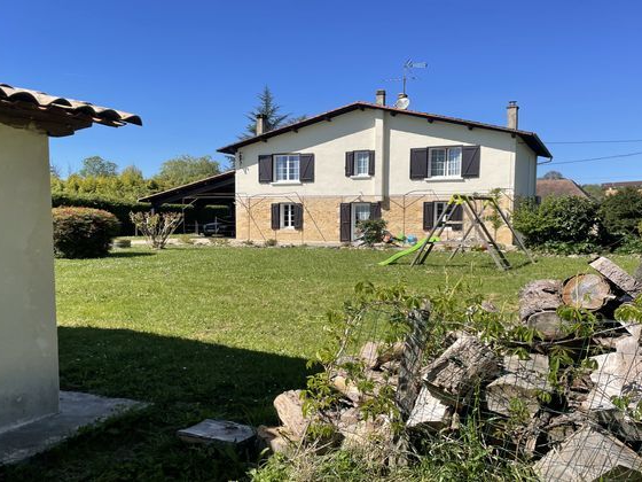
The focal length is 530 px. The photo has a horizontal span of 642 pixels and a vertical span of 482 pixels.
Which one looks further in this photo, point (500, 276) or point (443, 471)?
point (500, 276)

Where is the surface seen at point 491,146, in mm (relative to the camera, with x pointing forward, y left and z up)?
(20981, -6694, 3724)

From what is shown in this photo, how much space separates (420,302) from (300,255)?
1459 cm

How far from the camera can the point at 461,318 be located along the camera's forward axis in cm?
269

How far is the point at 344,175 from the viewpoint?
23.2 m

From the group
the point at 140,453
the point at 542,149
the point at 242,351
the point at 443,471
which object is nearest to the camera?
the point at 443,471

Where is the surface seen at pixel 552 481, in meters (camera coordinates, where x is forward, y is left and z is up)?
(2.47, -1.07, -1.11)

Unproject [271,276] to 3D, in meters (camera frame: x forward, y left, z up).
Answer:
(11.93, 1.13, -0.79)

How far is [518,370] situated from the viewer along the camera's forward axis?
2.75m

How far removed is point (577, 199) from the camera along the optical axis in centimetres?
1873

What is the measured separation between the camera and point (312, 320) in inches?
282

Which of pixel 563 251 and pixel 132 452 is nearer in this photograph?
pixel 132 452

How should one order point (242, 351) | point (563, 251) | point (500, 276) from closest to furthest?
point (242, 351)
point (500, 276)
point (563, 251)

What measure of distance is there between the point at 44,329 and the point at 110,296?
5.73m

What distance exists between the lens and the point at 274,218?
24.4m

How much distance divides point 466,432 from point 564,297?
1.36 m

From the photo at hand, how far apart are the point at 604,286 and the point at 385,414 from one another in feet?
5.44

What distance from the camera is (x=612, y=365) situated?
281 centimetres

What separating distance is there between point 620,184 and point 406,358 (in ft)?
14.5

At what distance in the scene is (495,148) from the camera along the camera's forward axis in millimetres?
20923

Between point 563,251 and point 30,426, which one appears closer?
point 30,426

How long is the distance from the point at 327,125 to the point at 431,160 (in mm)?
4770

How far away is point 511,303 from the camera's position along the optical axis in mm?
8133
